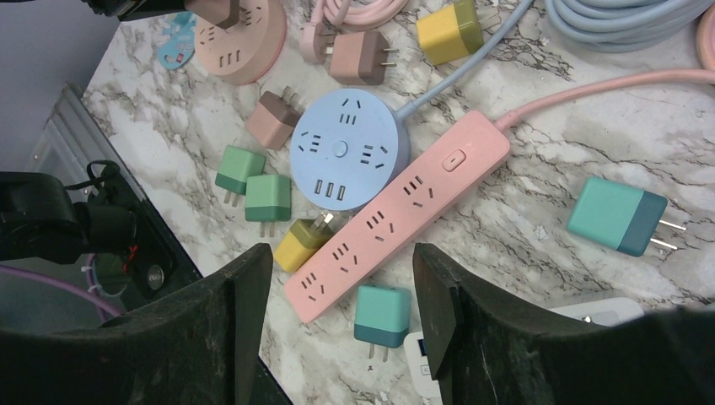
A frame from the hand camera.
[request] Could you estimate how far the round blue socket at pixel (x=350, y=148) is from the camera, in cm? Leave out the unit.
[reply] 31.6
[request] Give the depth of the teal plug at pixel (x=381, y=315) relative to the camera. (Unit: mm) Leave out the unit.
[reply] 296
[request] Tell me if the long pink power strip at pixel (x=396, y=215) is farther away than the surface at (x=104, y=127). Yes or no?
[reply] No.
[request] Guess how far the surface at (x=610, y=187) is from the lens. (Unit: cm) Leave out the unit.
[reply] 23.4
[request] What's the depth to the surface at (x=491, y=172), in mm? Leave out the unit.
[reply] 277
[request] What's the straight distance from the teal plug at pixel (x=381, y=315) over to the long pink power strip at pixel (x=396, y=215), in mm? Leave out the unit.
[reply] 81
